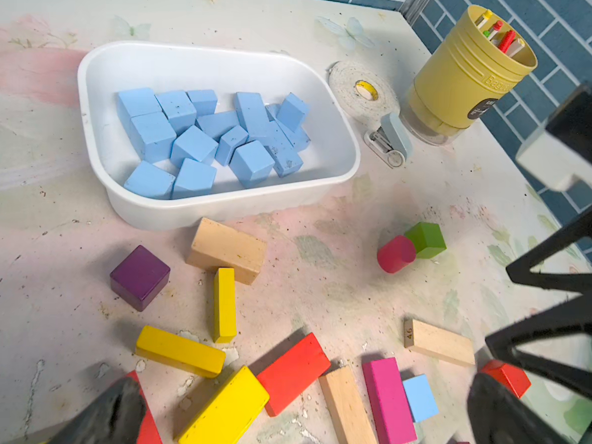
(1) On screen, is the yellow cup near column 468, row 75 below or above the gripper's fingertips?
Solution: The yellow cup near column 468, row 75 appears above the gripper's fingertips in the frame.
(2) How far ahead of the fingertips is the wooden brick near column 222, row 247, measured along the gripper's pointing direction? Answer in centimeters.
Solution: Approx. 16.2 centimeters.
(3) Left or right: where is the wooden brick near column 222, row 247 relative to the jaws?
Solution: Left, as far as I can tell.
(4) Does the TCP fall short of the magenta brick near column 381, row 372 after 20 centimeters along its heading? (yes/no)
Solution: No
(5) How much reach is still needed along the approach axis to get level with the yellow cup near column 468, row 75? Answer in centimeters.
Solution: 39.0 centimeters from the fingertips.
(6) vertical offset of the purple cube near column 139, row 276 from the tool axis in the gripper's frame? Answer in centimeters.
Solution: The up/down move of the end effector in its own frame that lines it up with the purple cube near column 139, row 276 is 7.2 centimeters down.
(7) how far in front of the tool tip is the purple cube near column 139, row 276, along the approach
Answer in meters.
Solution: Estimated 0.125 meters.
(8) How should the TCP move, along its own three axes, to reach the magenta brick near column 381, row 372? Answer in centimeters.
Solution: You'd move 6.8 centimeters right, 17.4 centimeters down and 12.8 centimeters forward.
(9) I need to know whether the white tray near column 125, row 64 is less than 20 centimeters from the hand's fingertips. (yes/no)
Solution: No
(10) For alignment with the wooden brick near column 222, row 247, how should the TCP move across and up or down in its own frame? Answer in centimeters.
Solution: In gripper coordinates, pointing the fingers straight at the wooden brick near column 222, row 247 calls for a shift of 6.6 centimeters left and 7.6 centimeters down.
